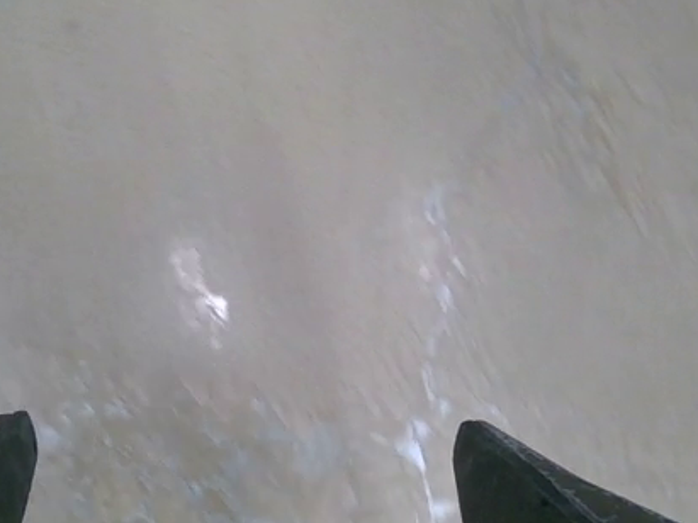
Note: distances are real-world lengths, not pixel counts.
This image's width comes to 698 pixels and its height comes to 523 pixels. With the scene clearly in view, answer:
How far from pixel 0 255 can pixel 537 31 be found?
21.6 centimetres

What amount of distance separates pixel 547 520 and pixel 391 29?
221mm

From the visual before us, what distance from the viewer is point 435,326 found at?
26.8 cm

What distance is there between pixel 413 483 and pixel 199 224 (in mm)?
118

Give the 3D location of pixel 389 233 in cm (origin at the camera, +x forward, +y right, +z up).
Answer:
(27.0, 1.4, 1.0)

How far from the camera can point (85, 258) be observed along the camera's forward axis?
0.808ft

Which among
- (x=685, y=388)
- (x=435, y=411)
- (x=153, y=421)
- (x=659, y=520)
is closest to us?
(x=659, y=520)

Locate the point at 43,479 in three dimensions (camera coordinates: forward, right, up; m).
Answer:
(0.232, -0.102, -0.073)

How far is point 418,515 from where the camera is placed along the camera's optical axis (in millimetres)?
256

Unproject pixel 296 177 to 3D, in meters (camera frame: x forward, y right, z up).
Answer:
(0.266, -0.020, 0.030)

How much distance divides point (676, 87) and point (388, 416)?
0.17m

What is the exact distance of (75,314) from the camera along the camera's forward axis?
0.796 feet

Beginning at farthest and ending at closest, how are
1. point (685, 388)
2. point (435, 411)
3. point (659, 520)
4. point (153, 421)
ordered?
point (685, 388), point (435, 411), point (153, 421), point (659, 520)

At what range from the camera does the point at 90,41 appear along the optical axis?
0.26 meters

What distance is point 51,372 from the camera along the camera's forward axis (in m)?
0.24

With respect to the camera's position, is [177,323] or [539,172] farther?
[539,172]

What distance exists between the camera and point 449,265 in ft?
0.90

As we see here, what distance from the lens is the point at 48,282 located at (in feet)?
0.80

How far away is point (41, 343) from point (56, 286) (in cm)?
2.0

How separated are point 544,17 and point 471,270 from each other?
0.10 meters

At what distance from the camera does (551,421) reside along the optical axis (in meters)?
0.27

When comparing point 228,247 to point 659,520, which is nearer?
point 659,520

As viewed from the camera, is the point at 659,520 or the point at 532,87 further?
the point at 532,87
